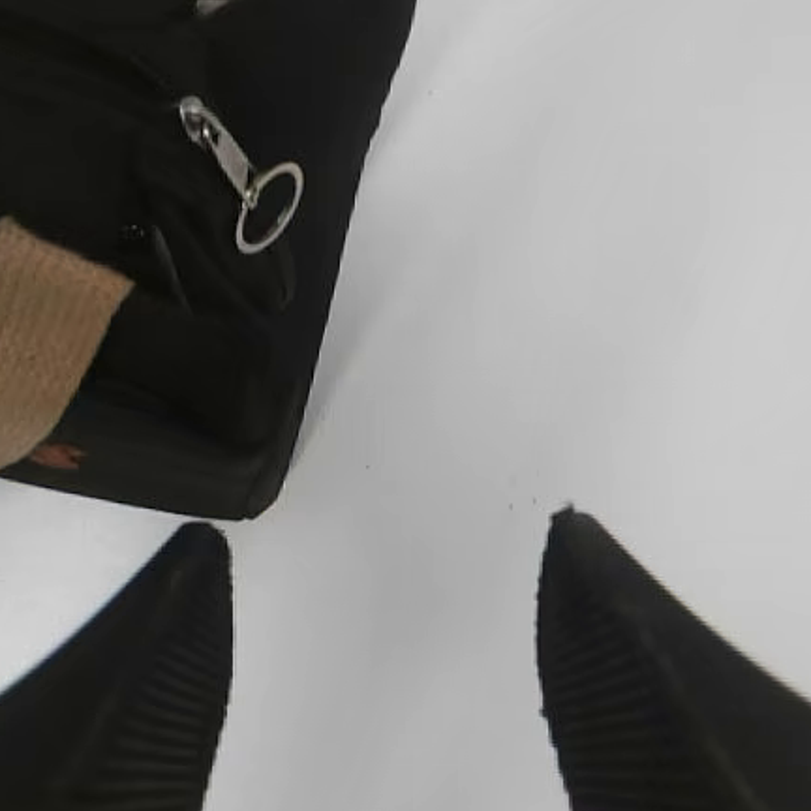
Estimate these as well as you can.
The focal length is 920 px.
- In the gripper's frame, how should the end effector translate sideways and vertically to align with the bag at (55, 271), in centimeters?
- Left by 5.6 cm; up by 2.8 cm.
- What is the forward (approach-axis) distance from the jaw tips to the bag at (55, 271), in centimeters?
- 5.6 cm.
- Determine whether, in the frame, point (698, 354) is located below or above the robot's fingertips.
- Above.
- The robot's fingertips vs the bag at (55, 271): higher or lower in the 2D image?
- Lower.
